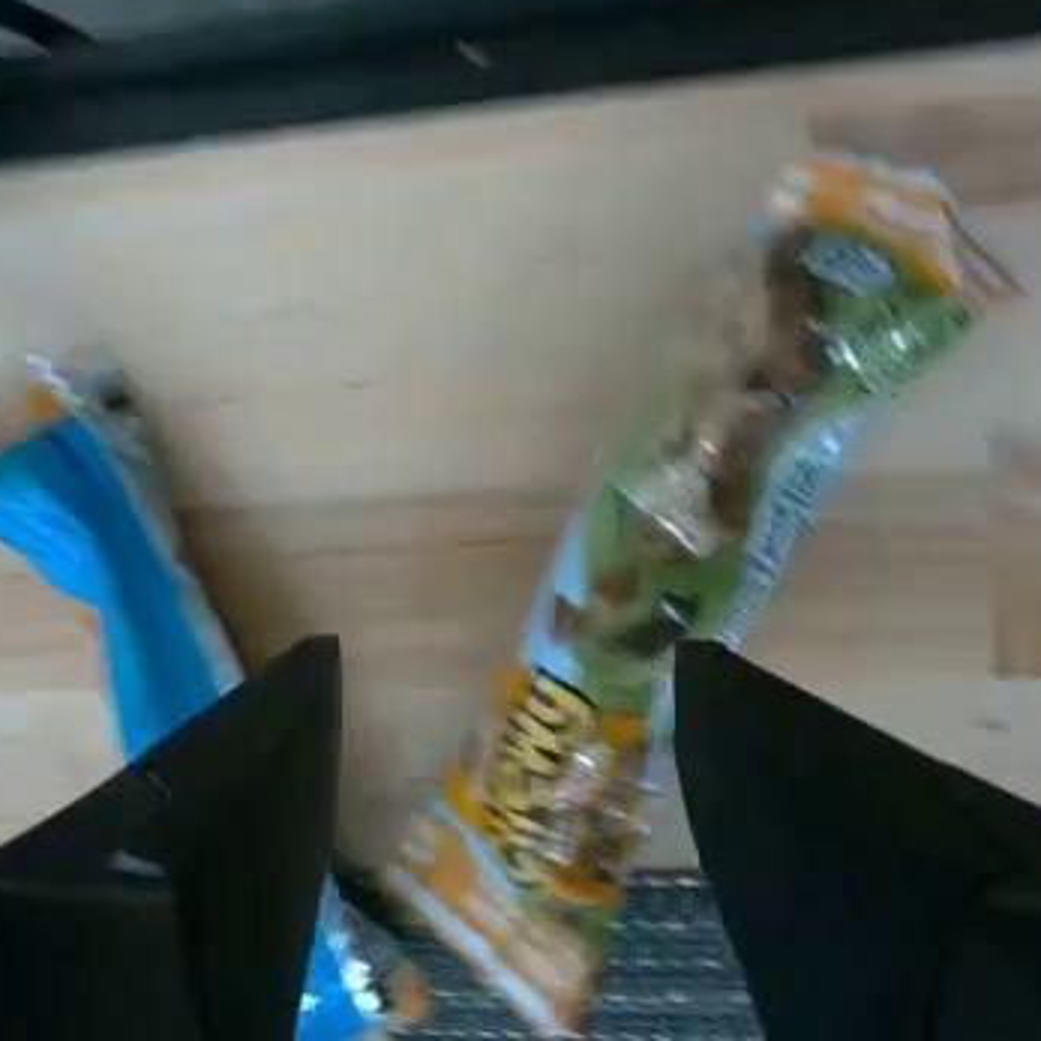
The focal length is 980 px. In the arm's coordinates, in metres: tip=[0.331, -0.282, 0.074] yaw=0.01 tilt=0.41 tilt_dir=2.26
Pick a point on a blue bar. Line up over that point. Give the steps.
Blue bar: pixel (100, 562)
Going straight down, the gripper lands at: (550, 634)
Error right in the image ≈ -0.069 m
Error up in the image ≈ 0.011 m
Image right, in the arm's axes = (cos(yaw), sin(yaw)) = (cos(0.01), sin(0.01)) = (1.000, 0.010)
Image up, in the arm's axes = (-sin(yaw), cos(yaw)) = (-0.010, 1.000)
Move = error right * image right + error up * image up = -0.069 * (1.000, 0.010) + 0.011 * (-0.010, 1.000) = (-0.069, 0.010) m
New position = tip + move = (0.331, -0.282) + (-0.069, 0.010) = (0.262, -0.272) m
Length of the move = sqrt((-0.069)^2 + 0.010^2) = 0.070 m
Already lined up (within 0.02 m)? 0.070 >= 0.02, so no
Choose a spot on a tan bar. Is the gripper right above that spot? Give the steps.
Tan bar: pixel (697, 610)
Going straight down, the gripper lands at: (550, 634)
Error right in the image ≈ 0.021 m
Error up in the image ≈ 0.004 m
Image right, in the arm's axes = (cos(yaw), sin(yaw)) = (cos(0.01), sin(0.01)) = (1.000, 0.010)
Image up, in the arm's axes = (-sin(yaw), cos(yaw)) = (-0.010, 1.000)
Move = error right * image right + error up * image up = 0.021 * (1.000, 0.010) + 0.004 * (-0.010, 1.000) = (0.021, 0.004) m
New position = tip + move = (0.331, -0.282) + (0.021, 0.004) = (0.352, -0.278) m
Length of the move = sqrt(0.021^2 + 0.004^2) = 0.021 m
Lined up (within 0.02 m)? 0.021 >= 0.02, so no
